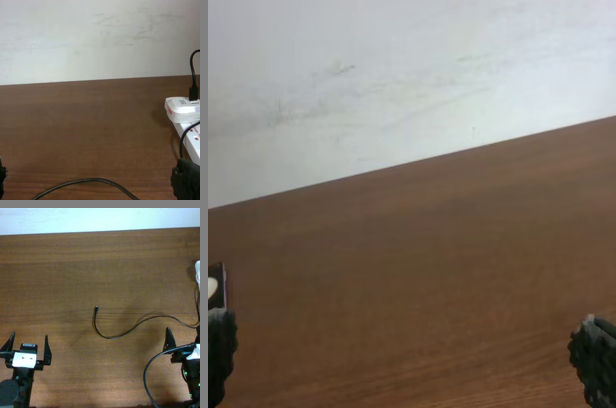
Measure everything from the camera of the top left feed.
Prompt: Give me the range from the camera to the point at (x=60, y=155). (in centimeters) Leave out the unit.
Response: 33.2

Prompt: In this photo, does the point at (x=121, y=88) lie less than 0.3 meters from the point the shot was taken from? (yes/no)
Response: no

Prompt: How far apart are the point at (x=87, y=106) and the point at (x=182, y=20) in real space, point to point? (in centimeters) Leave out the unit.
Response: 38.1

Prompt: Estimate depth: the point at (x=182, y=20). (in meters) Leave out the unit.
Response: 0.543

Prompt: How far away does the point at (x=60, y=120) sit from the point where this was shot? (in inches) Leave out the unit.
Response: 17.1

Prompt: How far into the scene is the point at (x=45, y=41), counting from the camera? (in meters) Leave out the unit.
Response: 0.571

